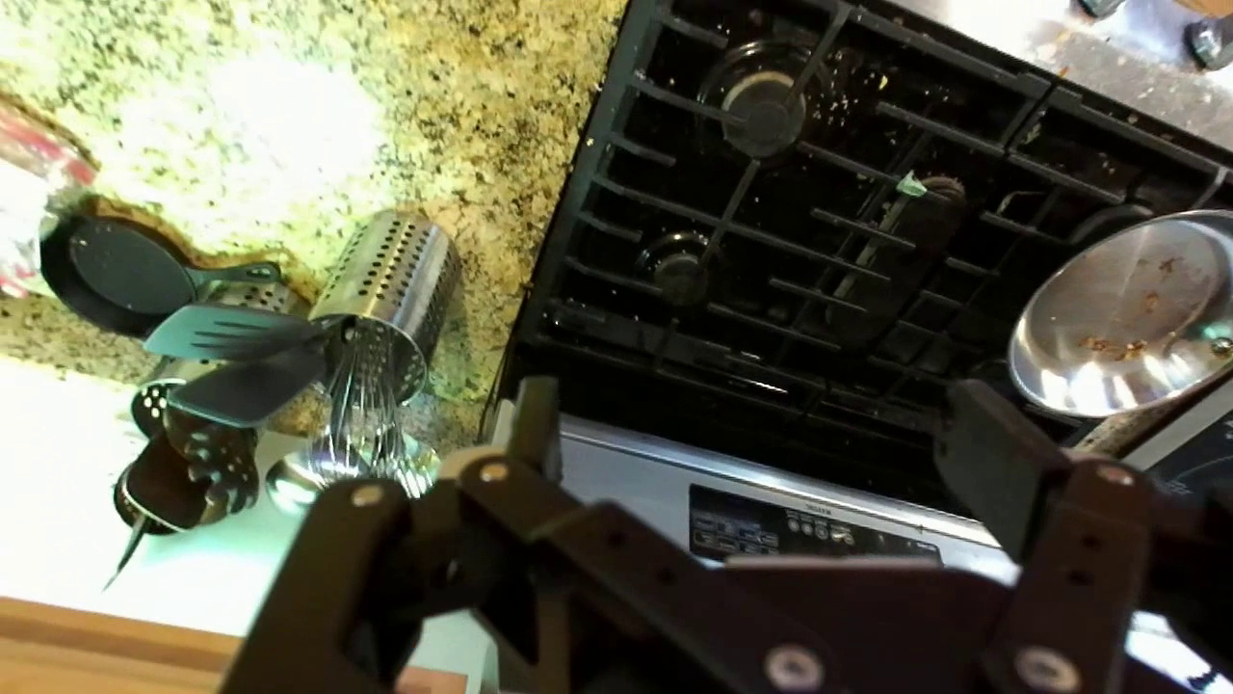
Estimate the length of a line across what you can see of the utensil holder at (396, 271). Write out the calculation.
Real span ≈ 11.6 cm
Edge pixels: (334, 270), (443, 326)
Span in the image = √((443 - 334)² + (326 - 270)²) = 123 px
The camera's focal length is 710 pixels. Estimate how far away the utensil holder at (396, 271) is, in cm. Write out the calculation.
Distance = focal length · real span / span in the image = 710 · 11.6 / 123 = 67.0 cm
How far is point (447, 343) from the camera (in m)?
0.881
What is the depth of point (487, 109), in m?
0.685
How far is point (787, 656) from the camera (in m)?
0.071
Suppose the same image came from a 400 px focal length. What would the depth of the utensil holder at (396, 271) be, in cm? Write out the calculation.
Distance = focal length · real span / span in the image = 400 · 11.6 / 123 = 37.7 cm
